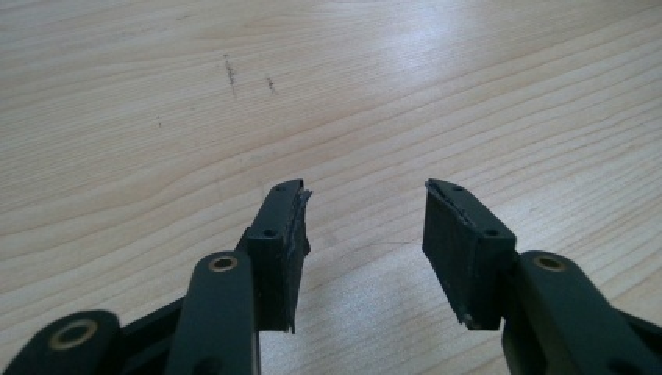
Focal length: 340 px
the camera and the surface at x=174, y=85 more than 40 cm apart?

no

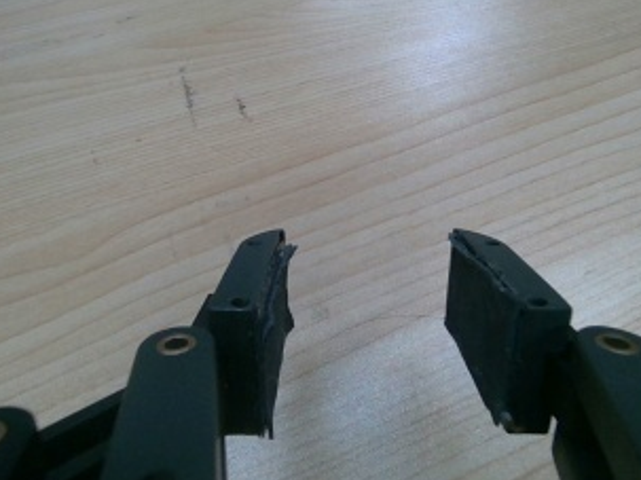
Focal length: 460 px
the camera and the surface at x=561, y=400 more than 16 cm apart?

no

